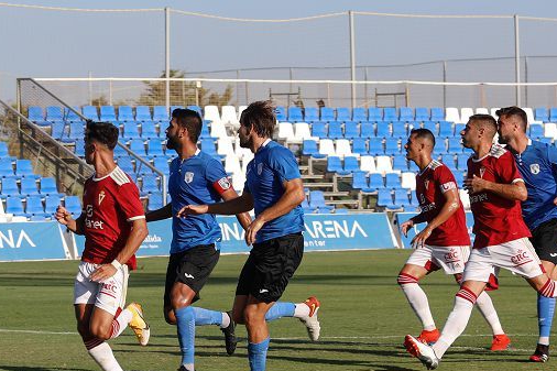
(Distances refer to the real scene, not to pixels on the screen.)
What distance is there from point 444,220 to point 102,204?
3.54 m

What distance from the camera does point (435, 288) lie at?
2369cm

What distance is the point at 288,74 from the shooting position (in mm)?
49055

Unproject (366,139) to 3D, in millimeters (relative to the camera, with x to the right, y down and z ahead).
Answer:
(2347, -1241, 46029)

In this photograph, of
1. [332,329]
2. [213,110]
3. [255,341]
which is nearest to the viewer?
[255,341]

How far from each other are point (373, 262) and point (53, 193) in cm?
973

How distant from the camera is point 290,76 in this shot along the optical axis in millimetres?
49152

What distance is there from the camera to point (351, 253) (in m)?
35.6

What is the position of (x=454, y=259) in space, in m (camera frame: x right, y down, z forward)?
(1.48, 0.62, 14.53)

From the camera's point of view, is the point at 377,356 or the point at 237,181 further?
the point at 237,181

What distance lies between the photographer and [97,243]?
38.3 ft

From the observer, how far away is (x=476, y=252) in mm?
13428

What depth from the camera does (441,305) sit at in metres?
20.3

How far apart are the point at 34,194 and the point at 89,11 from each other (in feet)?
28.7

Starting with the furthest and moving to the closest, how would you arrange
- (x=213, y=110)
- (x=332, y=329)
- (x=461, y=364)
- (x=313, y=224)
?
(x=213, y=110) > (x=313, y=224) > (x=332, y=329) > (x=461, y=364)

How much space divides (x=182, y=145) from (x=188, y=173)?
310 millimetres

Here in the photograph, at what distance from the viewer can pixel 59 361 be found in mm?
14216

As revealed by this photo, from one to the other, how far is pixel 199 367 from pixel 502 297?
864 cm

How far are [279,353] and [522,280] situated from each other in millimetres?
11523

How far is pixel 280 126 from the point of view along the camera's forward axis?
4477cm

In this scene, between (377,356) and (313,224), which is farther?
(313,224)

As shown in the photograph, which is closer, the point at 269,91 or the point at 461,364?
the point at 461,364

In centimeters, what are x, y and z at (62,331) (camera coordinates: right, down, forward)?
(-216, 146, 1717)
